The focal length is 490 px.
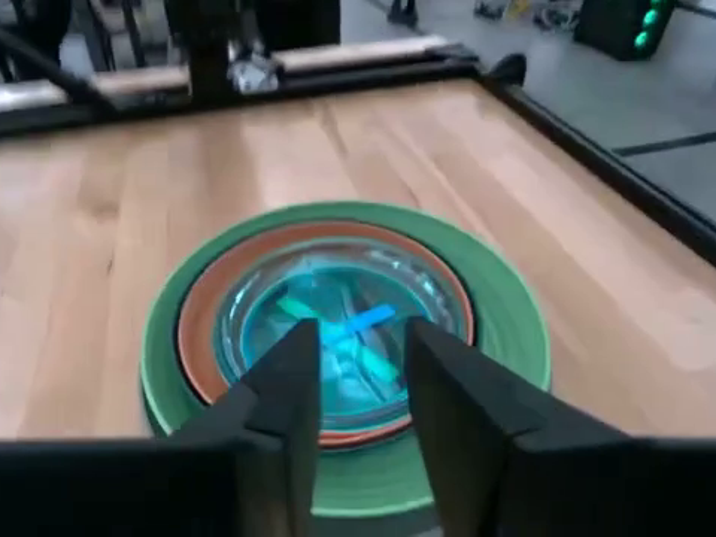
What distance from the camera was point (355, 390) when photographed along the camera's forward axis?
28.4cm

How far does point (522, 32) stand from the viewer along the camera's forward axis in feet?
13.229

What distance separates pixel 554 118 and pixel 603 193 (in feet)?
0.443

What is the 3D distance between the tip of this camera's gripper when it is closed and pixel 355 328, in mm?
218

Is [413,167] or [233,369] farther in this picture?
[413,167]

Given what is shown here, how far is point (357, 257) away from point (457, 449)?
0.290m

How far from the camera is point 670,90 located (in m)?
3.181

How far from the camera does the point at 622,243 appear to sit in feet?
1.438

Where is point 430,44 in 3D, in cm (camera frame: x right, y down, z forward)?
(11.9, -37.3, 81.9)

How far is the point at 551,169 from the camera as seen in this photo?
1.748ft

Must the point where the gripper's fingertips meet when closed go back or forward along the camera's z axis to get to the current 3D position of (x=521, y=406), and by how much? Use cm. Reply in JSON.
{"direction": "back", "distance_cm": 4.1}

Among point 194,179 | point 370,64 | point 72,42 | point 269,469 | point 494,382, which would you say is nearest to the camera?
point 269,469

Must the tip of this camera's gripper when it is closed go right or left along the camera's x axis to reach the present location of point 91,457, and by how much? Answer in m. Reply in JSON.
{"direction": "left", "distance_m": 0.019}

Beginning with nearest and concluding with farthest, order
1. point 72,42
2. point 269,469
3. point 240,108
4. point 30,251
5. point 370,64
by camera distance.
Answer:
point 269,469 < point 30,251 < point 240,108 < point 370,64 < point 72,42

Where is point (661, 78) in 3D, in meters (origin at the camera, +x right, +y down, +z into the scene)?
(1.957, -1.233, 3.323)

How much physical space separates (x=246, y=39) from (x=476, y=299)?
502 mm

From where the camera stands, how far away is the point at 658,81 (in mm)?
3303

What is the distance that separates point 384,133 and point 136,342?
1.256 ft

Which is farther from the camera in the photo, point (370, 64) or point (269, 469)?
point (370, 64)

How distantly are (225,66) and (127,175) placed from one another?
20.3cm

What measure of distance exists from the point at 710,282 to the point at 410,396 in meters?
0.403

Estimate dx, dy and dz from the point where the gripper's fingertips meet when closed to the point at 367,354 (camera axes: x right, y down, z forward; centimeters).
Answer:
(0.6, 3.5, 20.0)

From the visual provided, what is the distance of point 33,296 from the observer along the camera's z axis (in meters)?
0.371

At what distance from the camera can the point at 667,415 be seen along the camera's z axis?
0.315 m

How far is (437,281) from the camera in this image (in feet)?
1.124

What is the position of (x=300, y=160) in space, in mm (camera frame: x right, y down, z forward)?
(-65, -121, 541)

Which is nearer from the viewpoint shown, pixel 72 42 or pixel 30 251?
pixel 30 251
